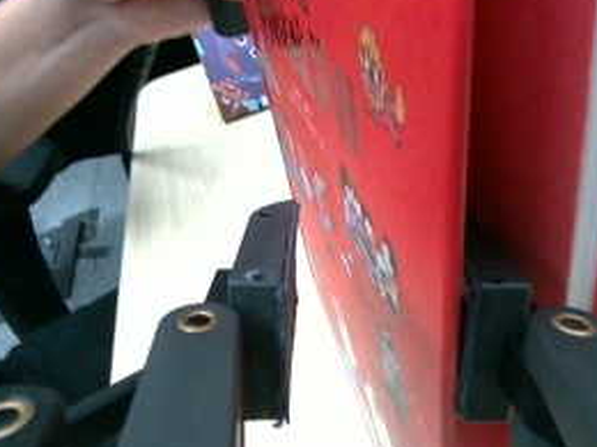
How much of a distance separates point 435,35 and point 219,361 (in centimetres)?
4.5

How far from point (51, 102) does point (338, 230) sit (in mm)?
235

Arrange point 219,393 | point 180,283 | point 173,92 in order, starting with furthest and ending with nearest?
point 173,92, point 180,283, point 219,393

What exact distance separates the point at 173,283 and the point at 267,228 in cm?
24.1

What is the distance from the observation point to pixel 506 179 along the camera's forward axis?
0.078 meters

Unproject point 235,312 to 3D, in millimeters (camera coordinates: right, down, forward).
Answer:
(-9, 13, 75)

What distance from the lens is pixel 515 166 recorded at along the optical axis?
0.074m

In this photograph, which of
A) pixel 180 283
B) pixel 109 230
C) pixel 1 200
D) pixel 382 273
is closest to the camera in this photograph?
pixel 382 273

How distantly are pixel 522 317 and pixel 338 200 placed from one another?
7.1 centimetres

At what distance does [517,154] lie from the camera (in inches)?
2.87

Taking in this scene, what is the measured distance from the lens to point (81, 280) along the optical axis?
126.7cm

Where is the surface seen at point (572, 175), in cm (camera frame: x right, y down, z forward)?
(3.5, -0.6, 6.3)

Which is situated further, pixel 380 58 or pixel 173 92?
pixel 173 92

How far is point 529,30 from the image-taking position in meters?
0.062

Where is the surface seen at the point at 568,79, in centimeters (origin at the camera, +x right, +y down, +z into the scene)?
(3.2, -1.7, 5.9)

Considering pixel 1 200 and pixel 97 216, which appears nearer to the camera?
pixel 1 200

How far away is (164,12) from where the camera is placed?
10.43 inches

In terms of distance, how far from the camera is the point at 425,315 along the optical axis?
0.254 ft

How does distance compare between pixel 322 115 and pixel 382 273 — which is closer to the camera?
pixel 382 273

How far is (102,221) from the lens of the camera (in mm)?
1413

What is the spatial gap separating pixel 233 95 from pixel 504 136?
0.374 m

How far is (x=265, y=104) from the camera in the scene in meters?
0.431
